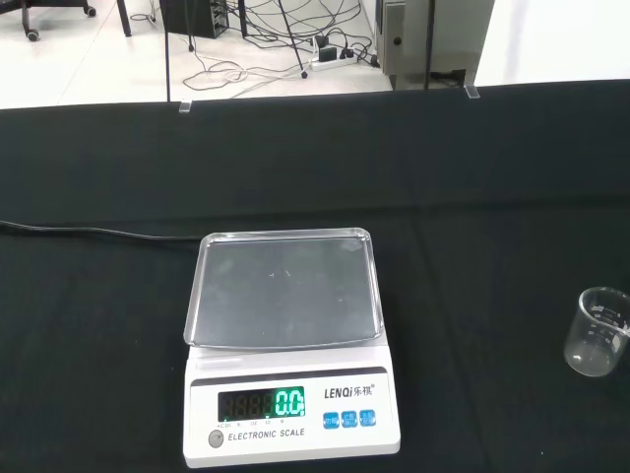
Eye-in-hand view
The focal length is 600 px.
> Using depth, how far is the spot at (327, 135) from the spot at (357, 249) in cm? No need to be exact. Leave out the unit.
37
> Of the spot at (169, 177) and the scale seen at (287, 349), which is a longer way from the camera?
spot at (169, 177)
